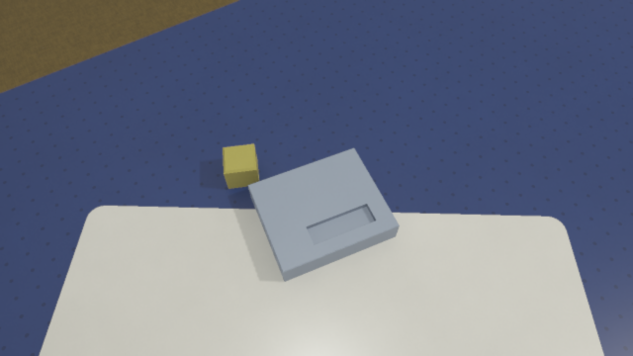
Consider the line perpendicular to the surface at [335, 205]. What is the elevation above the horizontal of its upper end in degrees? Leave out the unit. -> 90
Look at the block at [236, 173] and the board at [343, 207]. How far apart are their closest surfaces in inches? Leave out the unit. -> 0.3
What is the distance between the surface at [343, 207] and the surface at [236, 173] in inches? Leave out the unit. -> 2.9
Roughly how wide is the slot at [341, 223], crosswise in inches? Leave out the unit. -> 0.5
